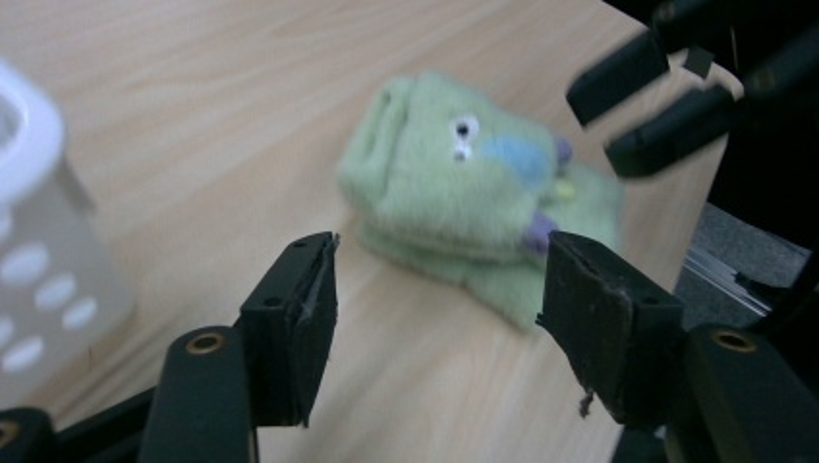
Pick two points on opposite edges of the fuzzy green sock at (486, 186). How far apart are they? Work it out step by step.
Actual span ~ 7.0 cm
Edges: (440, 276), (522, 119)
Span in the image = sqrt((522 - 440)**2 + (276 - 119)**2) = 177 px
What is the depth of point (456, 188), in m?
0.149
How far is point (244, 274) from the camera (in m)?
0.159
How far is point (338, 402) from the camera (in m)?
0.141
